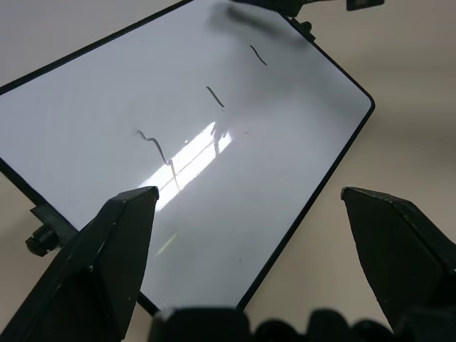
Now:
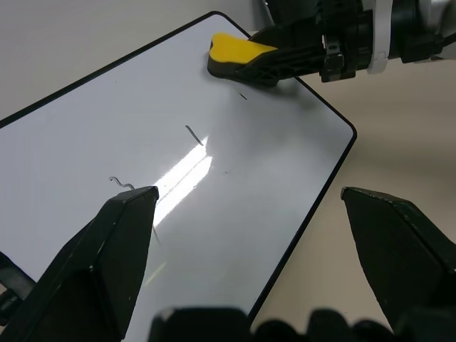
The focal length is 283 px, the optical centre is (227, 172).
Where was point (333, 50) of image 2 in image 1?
moved
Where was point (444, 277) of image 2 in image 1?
on the gripper
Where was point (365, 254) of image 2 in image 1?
on the gripper
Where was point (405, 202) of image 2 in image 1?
on the gripper
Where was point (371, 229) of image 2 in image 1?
on the gripper
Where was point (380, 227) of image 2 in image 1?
on the gripper
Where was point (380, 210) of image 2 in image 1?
on the gripper
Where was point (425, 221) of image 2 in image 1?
on the gripper
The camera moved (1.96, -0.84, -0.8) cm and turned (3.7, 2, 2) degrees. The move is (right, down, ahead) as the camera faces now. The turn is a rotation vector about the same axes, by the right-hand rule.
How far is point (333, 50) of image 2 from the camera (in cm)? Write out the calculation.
Match in image 1: it moved, so can't triangulate
Depth by eye: about 21.0 cm
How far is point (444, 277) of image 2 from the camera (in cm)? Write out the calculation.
Match in image 1: it moves with the camera, so can't triangulate
Depth by eye: about 6.0 cm
